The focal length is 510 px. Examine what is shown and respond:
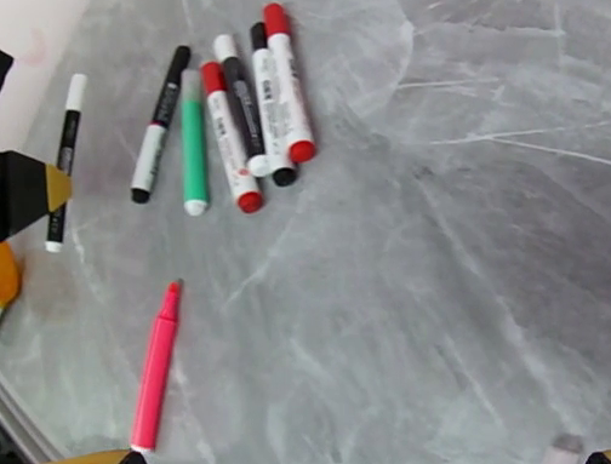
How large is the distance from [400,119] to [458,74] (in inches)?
1.71

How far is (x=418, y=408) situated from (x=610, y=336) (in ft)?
0.323

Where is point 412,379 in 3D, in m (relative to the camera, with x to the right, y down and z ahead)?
(0.052, 0.073, 0.243)

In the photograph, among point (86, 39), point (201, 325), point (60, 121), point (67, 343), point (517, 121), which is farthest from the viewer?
point (86, 39)

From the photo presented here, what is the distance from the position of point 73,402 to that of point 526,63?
432 millimetres

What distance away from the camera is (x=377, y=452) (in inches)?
9.50

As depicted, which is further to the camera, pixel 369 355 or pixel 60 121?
pixel 60 121

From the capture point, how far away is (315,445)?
0.858ft

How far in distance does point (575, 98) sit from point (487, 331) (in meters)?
0.129

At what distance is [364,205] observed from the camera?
288 mm

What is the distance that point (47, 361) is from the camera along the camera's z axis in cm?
43.7

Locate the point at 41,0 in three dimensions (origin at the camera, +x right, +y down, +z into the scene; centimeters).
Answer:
(-41.8, -35.1, 64.4)

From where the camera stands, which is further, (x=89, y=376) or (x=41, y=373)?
(x=41, y=373)

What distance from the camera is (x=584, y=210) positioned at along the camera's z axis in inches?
8.56

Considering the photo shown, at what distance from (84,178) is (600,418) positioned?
47.8 cm

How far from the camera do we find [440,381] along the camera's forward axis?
23.5 centimetres

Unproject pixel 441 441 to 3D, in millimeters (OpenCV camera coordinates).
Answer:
(63, 100, 225)

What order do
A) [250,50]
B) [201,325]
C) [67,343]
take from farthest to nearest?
[67,343]
[250,50]
[201,325]

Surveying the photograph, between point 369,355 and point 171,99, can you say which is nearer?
point 369,355

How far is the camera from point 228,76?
0.372m

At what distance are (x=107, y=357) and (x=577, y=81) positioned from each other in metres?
0.383

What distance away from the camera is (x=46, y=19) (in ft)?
2.169

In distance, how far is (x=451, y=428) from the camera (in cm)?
22.4
